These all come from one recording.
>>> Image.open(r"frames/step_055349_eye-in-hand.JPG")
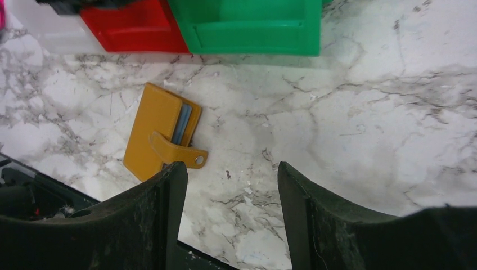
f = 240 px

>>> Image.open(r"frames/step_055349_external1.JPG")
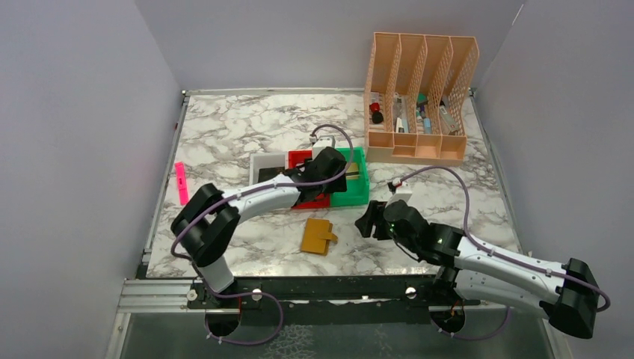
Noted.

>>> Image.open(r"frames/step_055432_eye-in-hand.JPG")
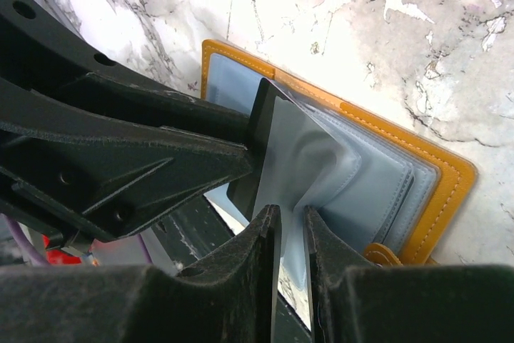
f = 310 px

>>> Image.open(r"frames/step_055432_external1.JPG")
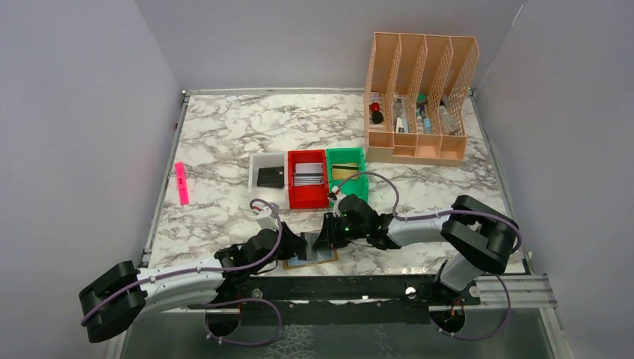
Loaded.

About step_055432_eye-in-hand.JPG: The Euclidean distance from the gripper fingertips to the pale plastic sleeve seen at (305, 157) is 27mm.
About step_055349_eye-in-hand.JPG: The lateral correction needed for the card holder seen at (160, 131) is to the left.
